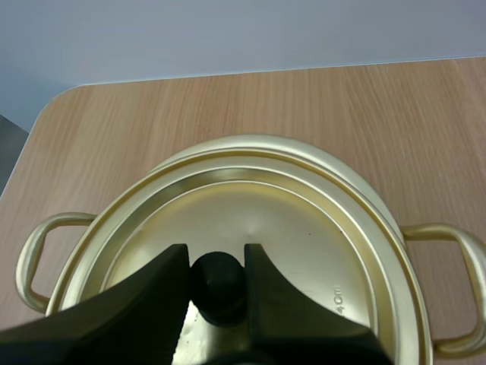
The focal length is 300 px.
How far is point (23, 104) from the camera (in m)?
0.373
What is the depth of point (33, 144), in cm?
30.4
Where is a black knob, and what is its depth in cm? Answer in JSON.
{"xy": [219, 289], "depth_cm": 11.3}
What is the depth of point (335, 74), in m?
0.280
